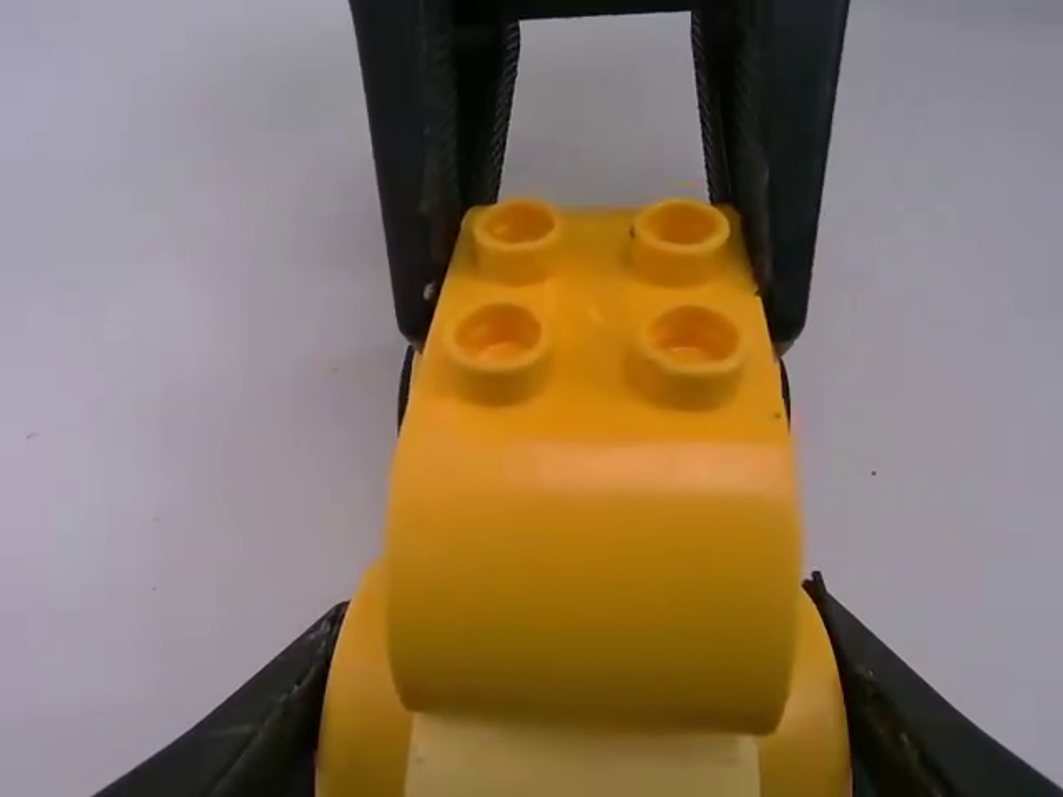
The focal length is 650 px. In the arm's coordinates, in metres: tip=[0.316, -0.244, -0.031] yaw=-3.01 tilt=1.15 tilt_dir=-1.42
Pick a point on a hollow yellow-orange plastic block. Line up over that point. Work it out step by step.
Hollow yellow-orange plastic block: at (592, 560)
Where the gripper would land: (549, 640)
Error right in the picture ≈ 0.006 m
Error up in the picture ≈ -0.010 m, ignoring height (the point only appears above the landing spot because of the viewpoint)
Picture right, in the arm's axes = (cos(yaw), sin(yaw)) = (cos(-3.01), sin(-3.01)) = (-0.991, -0.131)
Picture up, in the arm's axes = (-sin(yaw), cos(yaw)) = (0.131, -0.991)
Move = error right × picture right + error up × picture up = 0.006 × (-0.991, -0.131) + (-0.010) × (0.131, -0.991) = (-0.007, 0.009) m
Target = tip + move = (0.316, -0.244) + (-0.007, 0.009) = (0.309, -0.235) m
Distance to move = √((-0.007)² + 0.009²) = 0.011 m
Lined up before moving (within 0.02 m)? 0.011 < 0.02, so yes
